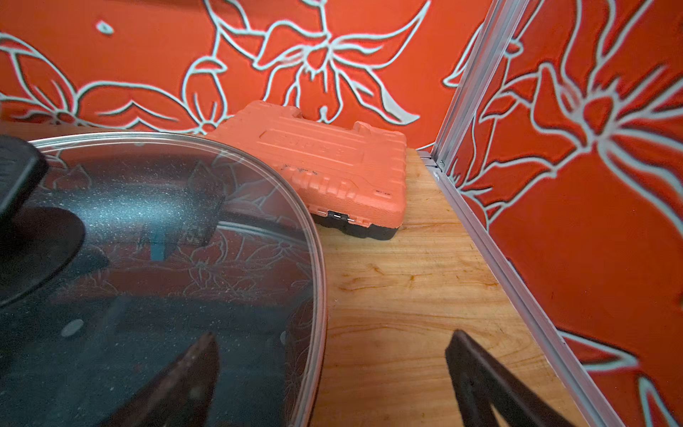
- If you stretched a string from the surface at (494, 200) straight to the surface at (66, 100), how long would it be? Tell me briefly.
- Best guess: 0.723 m.
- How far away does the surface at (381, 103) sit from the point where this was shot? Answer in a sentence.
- The surface at (381, 103) sits about 0.446 m away.
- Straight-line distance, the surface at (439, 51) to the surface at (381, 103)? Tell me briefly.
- About 0.118 m, straight-line.
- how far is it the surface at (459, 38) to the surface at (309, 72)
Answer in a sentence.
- I get 0.254 m.
